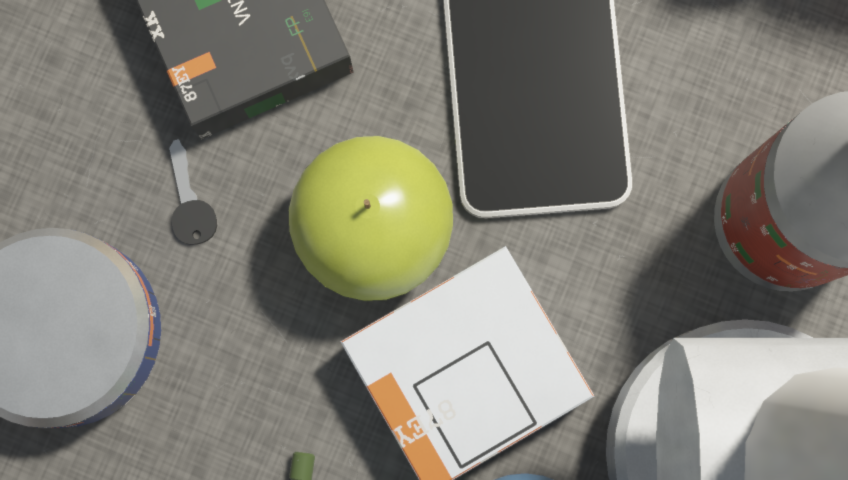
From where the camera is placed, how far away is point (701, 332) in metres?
0.562

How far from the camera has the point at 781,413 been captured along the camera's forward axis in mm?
407

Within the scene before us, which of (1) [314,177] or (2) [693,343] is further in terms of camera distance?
(1) [314,177]

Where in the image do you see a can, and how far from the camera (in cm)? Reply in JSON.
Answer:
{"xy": [72, 328], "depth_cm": 56.2}

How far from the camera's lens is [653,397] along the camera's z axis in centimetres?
55.7

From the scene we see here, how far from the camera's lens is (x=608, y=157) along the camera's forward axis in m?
0.598

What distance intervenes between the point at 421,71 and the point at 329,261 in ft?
0.378

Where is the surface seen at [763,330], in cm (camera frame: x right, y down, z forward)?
(14.3, 3.8, 56.0)

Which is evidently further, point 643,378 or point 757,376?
point 643,378

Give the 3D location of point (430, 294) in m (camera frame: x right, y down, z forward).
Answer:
(0.003, 0.023, 0.569)

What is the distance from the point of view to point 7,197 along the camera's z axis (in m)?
0.605

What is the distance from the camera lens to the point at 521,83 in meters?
0.603

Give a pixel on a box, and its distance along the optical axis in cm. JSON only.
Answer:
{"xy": [467, 369], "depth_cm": 56.4}

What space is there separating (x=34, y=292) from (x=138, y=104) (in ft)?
0.335

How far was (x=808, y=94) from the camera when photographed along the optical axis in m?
0.610

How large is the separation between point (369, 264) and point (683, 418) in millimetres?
149

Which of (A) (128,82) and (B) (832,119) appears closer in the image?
(B) (832,119)

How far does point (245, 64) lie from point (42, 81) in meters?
0.102

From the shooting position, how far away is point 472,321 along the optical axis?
1.861 feet
